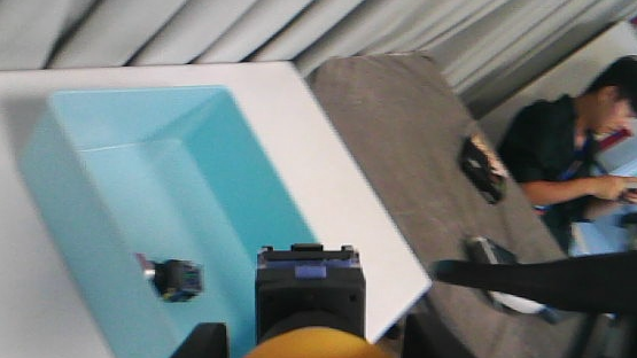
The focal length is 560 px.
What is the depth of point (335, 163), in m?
0.97
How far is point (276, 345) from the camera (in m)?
0.10
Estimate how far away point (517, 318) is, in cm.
115.5
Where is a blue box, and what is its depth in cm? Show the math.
Location: (160, 173)
Opposite edges: (70, 268), (269, 162)
Span in pixels = √((269 - 70)² + (268 - 162)²) = 225 px
Real span ≈ 25.0 cm
Distance from the camera = focal length × real span / span in pixels = 560 × 25.0 / 225 = 62.2 cm
